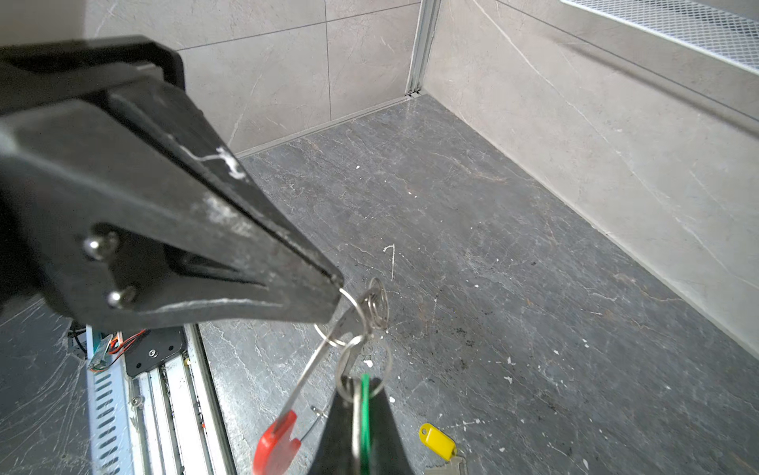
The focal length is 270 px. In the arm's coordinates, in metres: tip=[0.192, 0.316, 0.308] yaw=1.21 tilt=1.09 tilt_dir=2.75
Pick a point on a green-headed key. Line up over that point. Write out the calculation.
Green-headed key: at (364, 410)
Where the gripper would land: (359, 390)
Offset right in the image ≈ 0.000 m
Offset up in the image ≈ -0.008 m
Image right, in the arm's axes = (cos(yaw), sin(yaw)) = (cos(1.21), sin(1.21)) = (0.353, 0.936)
Image up, in the arm's axes = (-sin(yaw), cos(yaw)) = (-0.936, 0.353)
Move = offset right * image right + offset up * image up = 0.000 * (0.353, 0.936) + (-0.008) * (-0.936, 0.353) = (0.007, -0.003) m
New position = tip + move = (0.192, 0.316) + (0.007, -0.003) = (0.199, 0.313) m
Distance to move = sqrt(0.007^2 + (-0.003)^2) = 0.008 m
Lined up before moving (within 0.02 m)? 0.008 < 0.02, so yes
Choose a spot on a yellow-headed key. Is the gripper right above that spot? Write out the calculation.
Yellow-headed key: at (437, 442)
Where the gripper would land: (359, 390)
Offset right in the image ≈ 0.114 m
Offset up in the image ≈ -0.017 m
Image right, in the arm's axes = (cos(yaw), sin(yaw)) = (cos(1.21), sin(1.21)) = (0.353, 0.936)
Image up, in the arm's axes = (-sin(yaw), cos(yaw)) = (-0.936, 0.353)
Move = offset right * image right + offset up * image up = 0.114 * (0.353, 0.936) + (-0.017) * (-0.936, 0.353) = (0.056, 0.101) m
New position = tip + move = (0.192, 0.316) + (0.056, 0.101) = (0.248, 0.417) m
Distance to move = sqrt(0.056^2 + 0.101^2) = 0.115 m
Lined up (within 0.02 m)? 0.115 >= 0.02, so no
